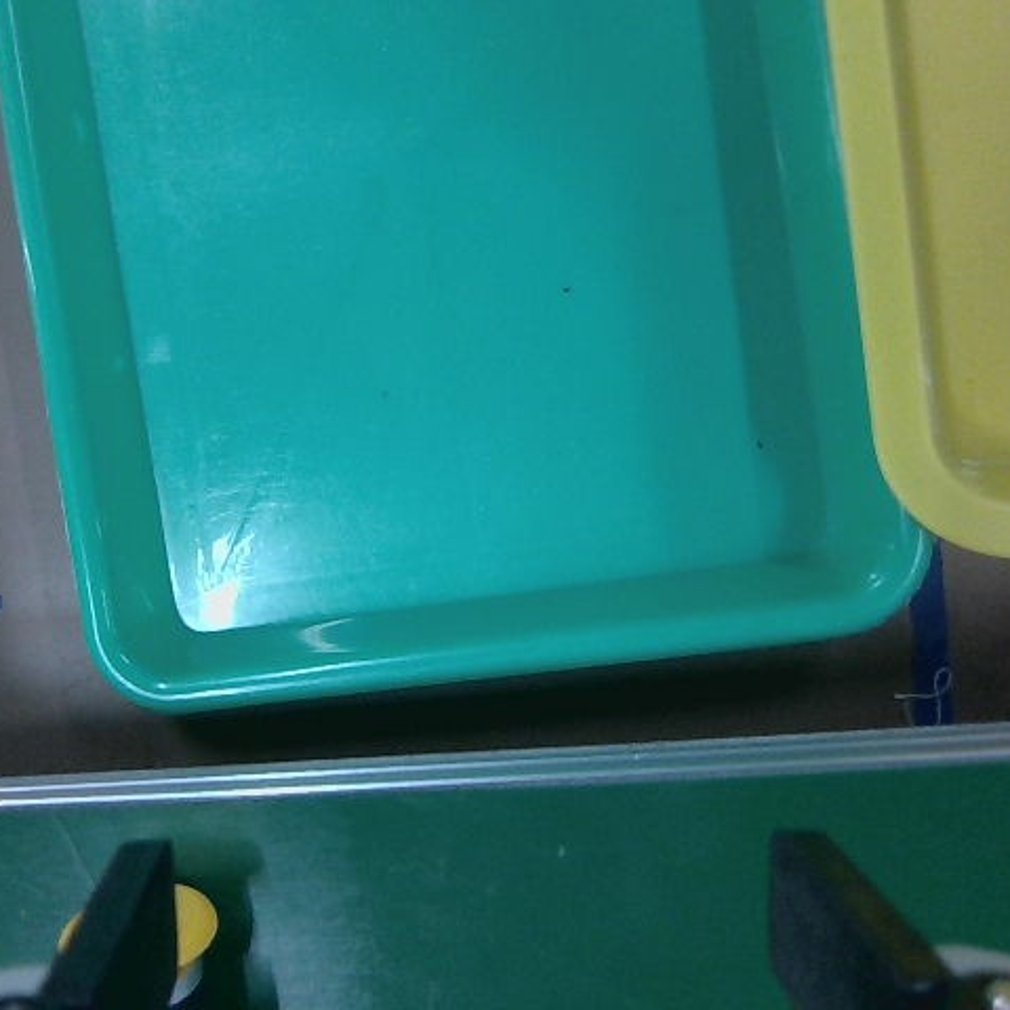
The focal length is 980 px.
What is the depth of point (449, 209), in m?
0.304
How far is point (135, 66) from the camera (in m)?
0.319
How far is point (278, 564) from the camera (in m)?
0.321
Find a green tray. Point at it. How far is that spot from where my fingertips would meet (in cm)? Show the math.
Where the fingertips would meet: pixel (465, 857), depth ~ 16.0 cm
Green tray: pixel (447, 310), depth ~ 30.6 cm
Forward = object depth - fingertip depth = 30.6 - 16.0 = 14.6 cm
Right of the fingertips ~ 0.5 cm
Down from the fingertips ~ -11.9 cm
Distance = sqrt(forward**2 + right**2 + down**2) = sqrt(14.6**2 + 0.5**2 + (-11.9)**2) = 18.8 cm
